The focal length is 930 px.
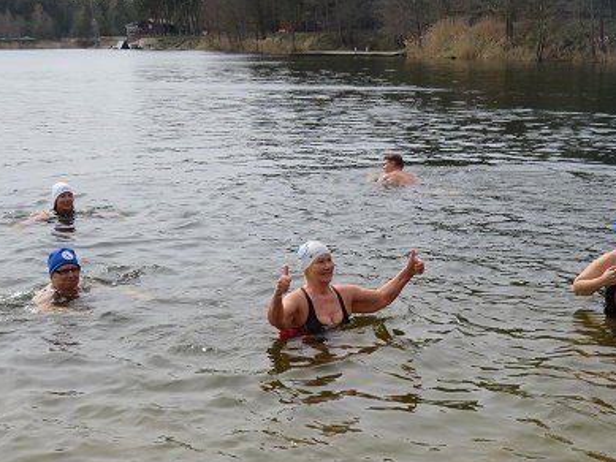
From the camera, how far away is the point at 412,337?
10065 mm

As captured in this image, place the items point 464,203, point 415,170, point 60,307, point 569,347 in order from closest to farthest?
point 569,347 → point 60,307 → point 464,203 → point 415,170

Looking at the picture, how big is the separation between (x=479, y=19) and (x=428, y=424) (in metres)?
75.3

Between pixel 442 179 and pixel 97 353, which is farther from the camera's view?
pixel 442 179

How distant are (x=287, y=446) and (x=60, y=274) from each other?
5.04 meters

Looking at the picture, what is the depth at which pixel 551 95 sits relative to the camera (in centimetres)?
4104

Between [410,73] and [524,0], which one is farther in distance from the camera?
[524,0]

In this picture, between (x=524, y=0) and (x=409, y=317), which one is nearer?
(x=409, y=317)

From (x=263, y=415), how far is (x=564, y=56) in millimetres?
67072

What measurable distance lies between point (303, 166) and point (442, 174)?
11.7 ft

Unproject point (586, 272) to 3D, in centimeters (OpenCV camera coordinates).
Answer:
(313, 47, 1031)

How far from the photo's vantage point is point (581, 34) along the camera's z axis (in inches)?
2779

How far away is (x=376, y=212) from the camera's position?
1668cm

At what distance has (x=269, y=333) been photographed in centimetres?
1033

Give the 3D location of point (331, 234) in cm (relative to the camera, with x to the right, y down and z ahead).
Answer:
(38, 6, 1495)

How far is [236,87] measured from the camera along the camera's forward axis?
175 ft

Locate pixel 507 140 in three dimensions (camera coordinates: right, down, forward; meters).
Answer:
(5.71, -2.61, 26.36)

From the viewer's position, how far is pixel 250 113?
1476 inches

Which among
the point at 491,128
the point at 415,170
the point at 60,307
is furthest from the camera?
the point at 491,128

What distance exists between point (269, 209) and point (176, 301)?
581 cm

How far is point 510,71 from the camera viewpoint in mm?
59331

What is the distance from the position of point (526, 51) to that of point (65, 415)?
68.2m

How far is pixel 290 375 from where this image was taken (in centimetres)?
904
